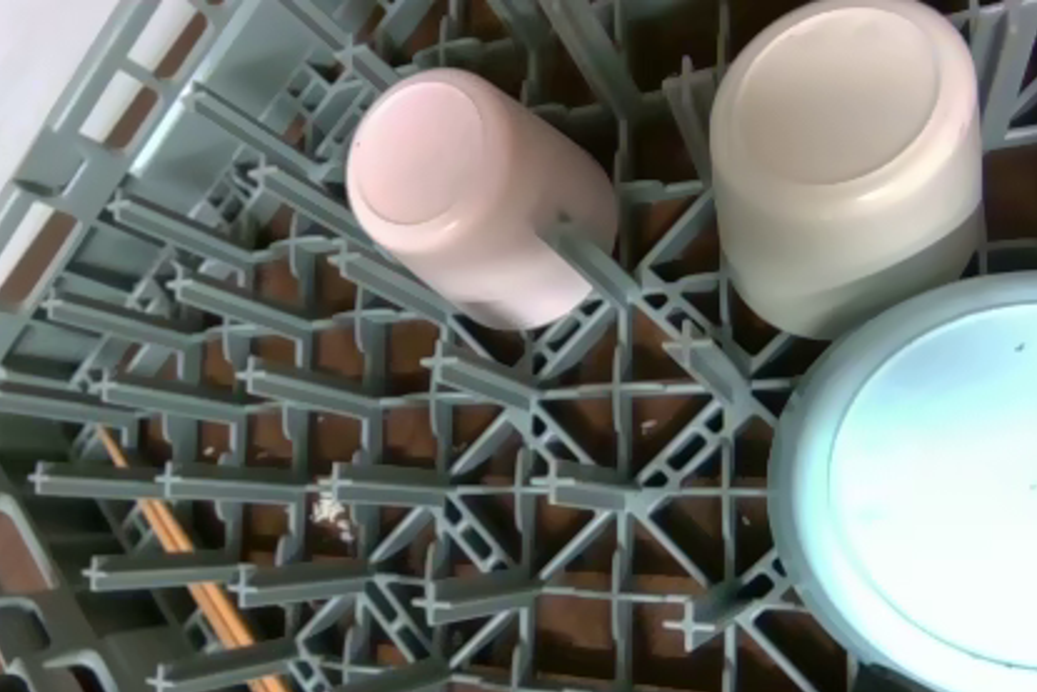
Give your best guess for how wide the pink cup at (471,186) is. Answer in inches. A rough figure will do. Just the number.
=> 3
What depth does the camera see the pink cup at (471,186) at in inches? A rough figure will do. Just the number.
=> 9
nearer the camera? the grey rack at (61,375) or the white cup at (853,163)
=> white cup
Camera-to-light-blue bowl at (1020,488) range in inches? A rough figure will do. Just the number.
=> 7
